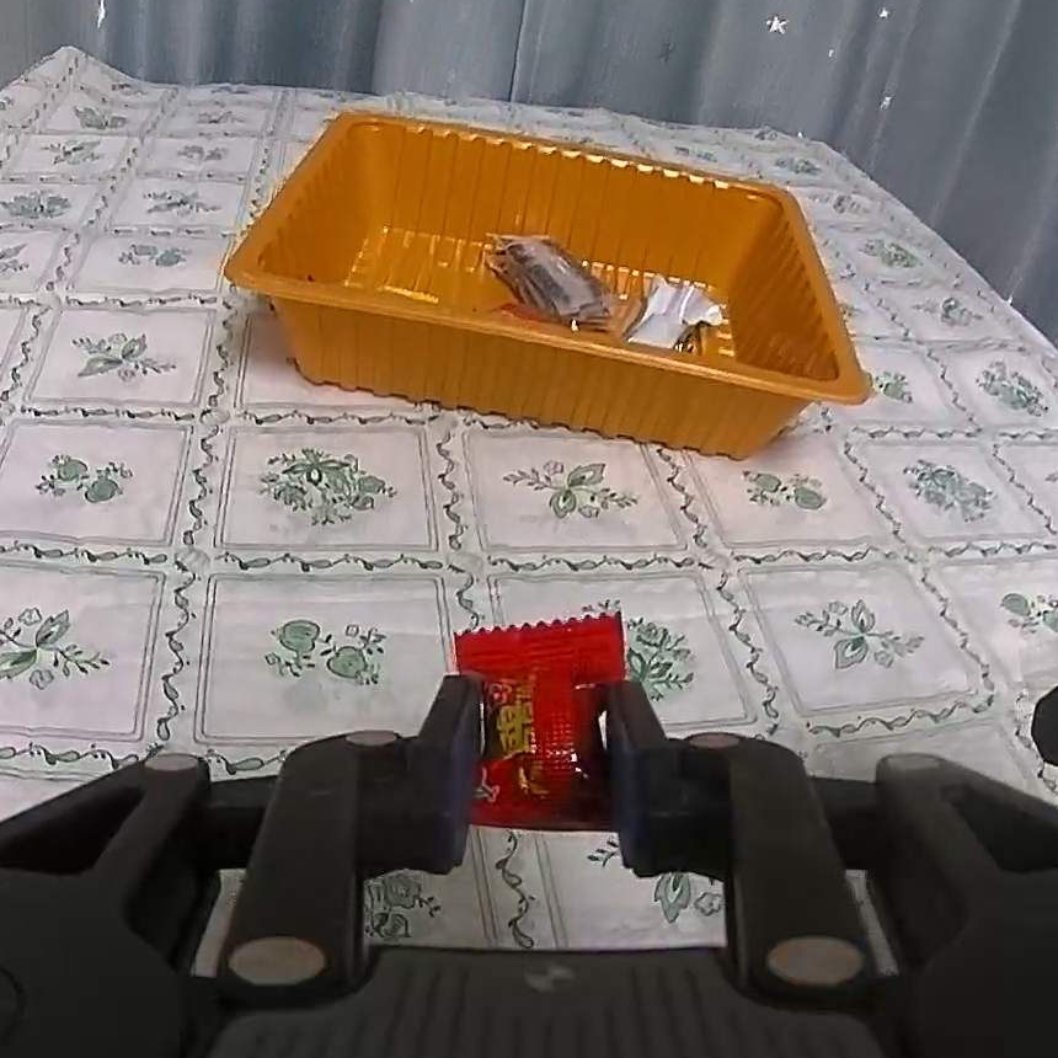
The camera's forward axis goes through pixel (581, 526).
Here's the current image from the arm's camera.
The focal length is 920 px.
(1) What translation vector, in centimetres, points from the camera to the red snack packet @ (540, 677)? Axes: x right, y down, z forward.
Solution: (-0.1, 3.6, 16.4)
